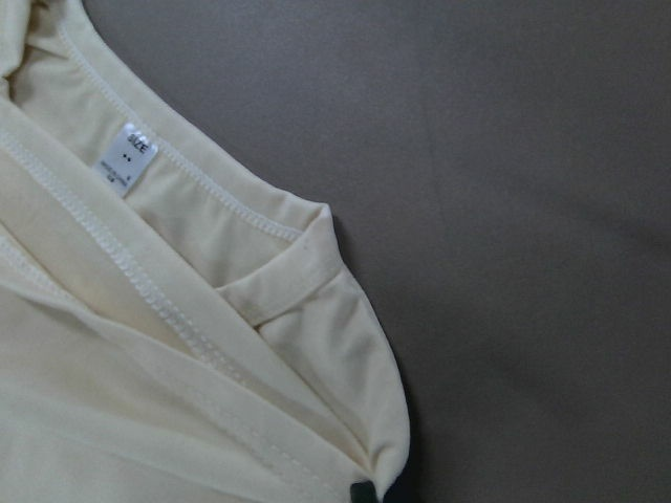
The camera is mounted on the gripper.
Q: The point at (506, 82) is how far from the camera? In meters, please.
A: 0.156 meters
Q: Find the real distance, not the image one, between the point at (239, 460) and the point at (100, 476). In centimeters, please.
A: 6.0 centimeters
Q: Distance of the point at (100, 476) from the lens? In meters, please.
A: 0.182 meters
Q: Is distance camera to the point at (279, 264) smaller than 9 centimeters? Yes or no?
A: no
